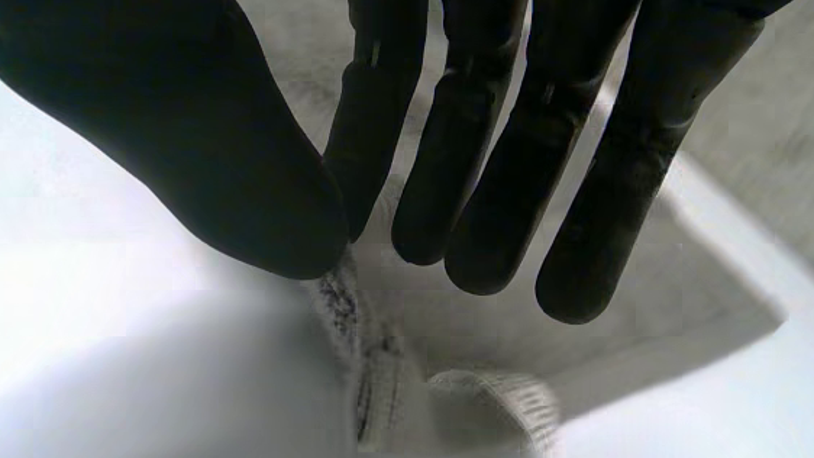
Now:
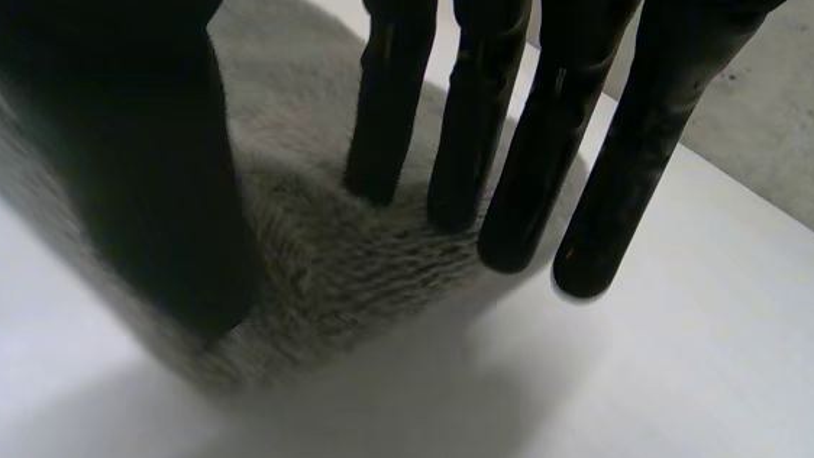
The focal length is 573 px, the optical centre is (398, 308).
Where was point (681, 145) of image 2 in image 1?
[734, 206]
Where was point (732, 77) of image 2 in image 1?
[801, 143]
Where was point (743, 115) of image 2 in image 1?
[807, 185]
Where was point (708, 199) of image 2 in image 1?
[751, 271]
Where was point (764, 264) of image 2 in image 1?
[796, 353]
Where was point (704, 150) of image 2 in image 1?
[759, 214]
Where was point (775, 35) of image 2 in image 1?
out of view
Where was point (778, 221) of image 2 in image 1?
out of view
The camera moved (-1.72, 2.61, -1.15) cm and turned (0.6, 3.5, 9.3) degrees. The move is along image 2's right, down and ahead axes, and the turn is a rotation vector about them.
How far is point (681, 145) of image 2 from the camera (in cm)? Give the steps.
Match in image 1: (734, 206)
Lens distortion: small
With the camera's turn undone = (734, 206) rotated by (-0.6, -3.5, -9.3) degrees = (669, 167)
Parallax in y = 167 - 145 = 22 px
Pixels from centre = 167 - 308 = -141 px
Depth = (focal length × move down - pixels from centre × move ahead) / parallax = (573 × 2.61 - (-141) × (-1.15)) / 22 = (1495.53 - 162.15) / 22 = 1333.38 / 22 = 60.6 cm
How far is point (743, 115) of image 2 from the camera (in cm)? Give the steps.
Match in image 1: (807, 185)
Lens distortion: small
With the camera's turn undone = (807, 185) rotated by (-0.6, -3.5, -9.3) degrees = (732, 137)
Parallax in y = 137 - 115 = 22 px
Pixels from centre = 137 - 308 = -171 px
Depth = (focal length × move down - pixels from centre × move ahead) / parallax = (573 × 2.61 - (-171) × (-1.15)) / 22 = (1495.53 - 196.65) / 22 = 1298.88 / 22 = 59.0 cm
